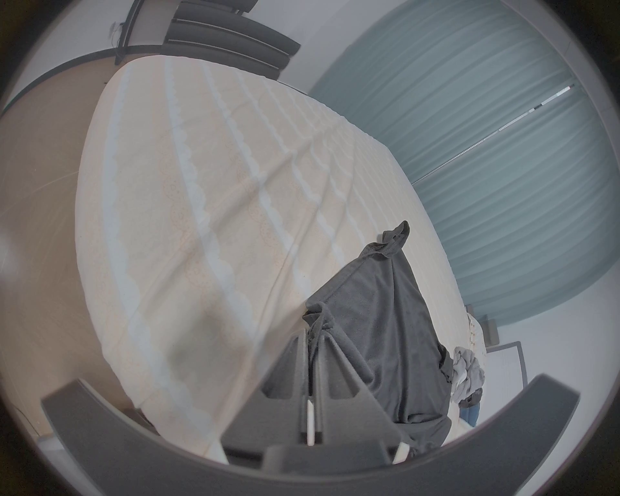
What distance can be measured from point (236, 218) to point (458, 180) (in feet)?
5.438

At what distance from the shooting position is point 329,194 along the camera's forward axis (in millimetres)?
259

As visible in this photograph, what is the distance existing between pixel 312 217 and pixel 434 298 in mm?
501

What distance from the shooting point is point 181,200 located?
0.120 m

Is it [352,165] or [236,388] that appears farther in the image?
[352,165]

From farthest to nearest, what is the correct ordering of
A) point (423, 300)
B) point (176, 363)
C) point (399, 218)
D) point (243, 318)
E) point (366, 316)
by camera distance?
point (399, 218)
point (423, 300)
point (366, 316)
point (243, 318)
point (176, 363)

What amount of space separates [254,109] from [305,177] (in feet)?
0.518

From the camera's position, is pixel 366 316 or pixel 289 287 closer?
pixel 289 287

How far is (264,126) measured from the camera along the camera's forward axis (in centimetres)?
22.6

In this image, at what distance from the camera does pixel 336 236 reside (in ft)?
0.754

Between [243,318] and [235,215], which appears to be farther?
[235,215]

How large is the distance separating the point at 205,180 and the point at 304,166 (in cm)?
15.5

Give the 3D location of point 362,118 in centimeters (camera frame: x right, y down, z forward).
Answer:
(53.9, -129.7, 137.7)

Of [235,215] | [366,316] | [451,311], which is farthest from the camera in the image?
[451,311]

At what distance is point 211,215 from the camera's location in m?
0.133

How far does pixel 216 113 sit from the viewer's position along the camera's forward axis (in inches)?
6.82

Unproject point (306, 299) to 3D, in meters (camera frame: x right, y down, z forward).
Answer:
(-0.003, 0.051, 0.162)

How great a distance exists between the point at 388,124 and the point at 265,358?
184.4cm

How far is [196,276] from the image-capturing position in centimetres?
11.1

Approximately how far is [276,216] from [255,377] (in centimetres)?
15.3

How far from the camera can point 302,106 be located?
366mm

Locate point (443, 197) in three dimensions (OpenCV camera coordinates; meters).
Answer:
(1.150, -0.427, 1.161)

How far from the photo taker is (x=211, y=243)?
12.6 centimetres
